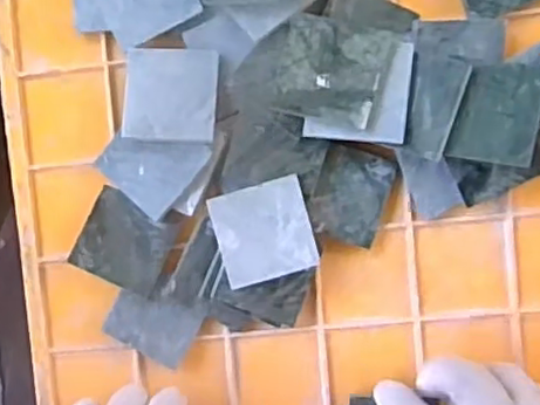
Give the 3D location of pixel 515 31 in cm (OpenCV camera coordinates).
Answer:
(12.5, -8.7, 42.5)

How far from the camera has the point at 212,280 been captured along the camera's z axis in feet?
1.36

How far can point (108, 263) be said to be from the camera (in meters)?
0.42

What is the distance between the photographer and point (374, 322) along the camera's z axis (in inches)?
17.03

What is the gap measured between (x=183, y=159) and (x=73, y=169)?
7.4 cm

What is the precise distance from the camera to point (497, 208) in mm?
432

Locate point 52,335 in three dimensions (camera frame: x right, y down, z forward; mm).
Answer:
(-128, 78, 434)

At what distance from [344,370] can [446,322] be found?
6.2 centimetres

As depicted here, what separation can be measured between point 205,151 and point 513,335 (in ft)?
0.64

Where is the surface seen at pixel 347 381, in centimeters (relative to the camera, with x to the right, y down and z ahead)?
(4.3, 10.0, 43.0)

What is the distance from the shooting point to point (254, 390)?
16.95 inches

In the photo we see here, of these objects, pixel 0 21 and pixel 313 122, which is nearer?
pixel 313 122

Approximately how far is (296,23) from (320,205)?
95 mm

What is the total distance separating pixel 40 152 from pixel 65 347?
0.378ft

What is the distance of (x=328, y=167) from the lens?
41.8 cm

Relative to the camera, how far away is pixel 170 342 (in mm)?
421

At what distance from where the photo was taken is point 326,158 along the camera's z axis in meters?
0.42

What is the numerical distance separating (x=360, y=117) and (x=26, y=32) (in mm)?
199

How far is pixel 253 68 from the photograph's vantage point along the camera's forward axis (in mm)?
408
